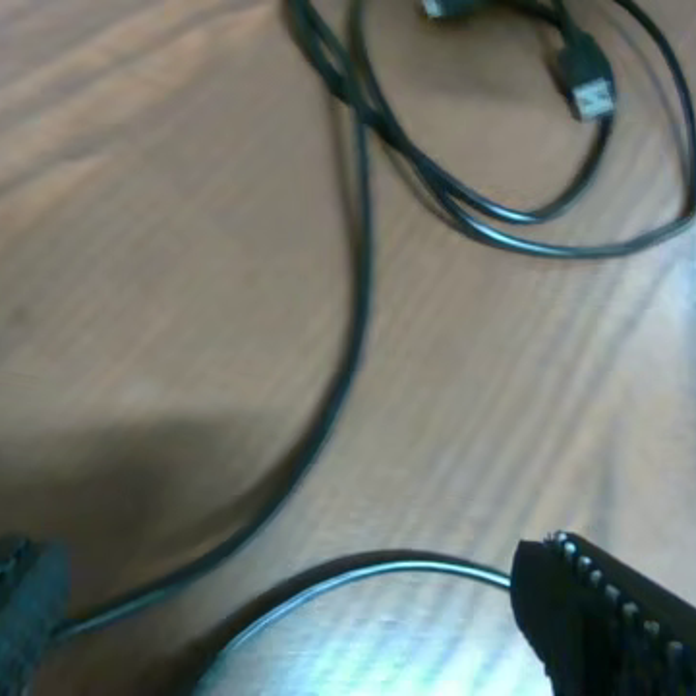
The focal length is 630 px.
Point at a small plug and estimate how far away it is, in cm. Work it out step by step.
Pixel: (586, 74)
Opposite edges: (570, 42), (604, 115)
Size in pixels = sqrt((604 - 570)**2 + (115 - 42)**2) = 81 px
Physical size ~ 3.4 cm
Distance = focal length * physical size / size in pixels = 630 * 3.4 / 81 = 26.4 cm
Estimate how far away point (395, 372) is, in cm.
18.9
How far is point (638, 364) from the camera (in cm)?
21.7
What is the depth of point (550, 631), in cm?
9.6
